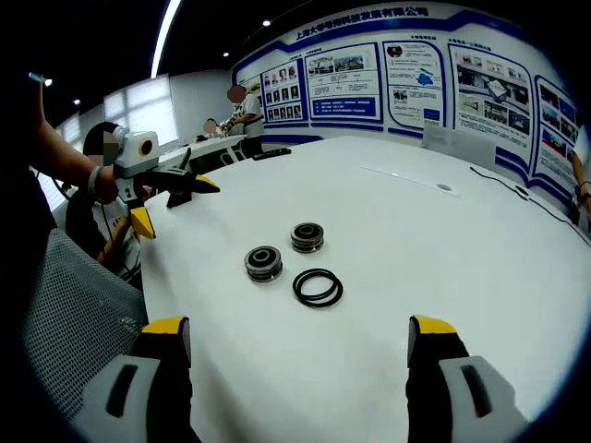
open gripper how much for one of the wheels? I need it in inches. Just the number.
1.5

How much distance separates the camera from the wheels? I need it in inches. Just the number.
8.0

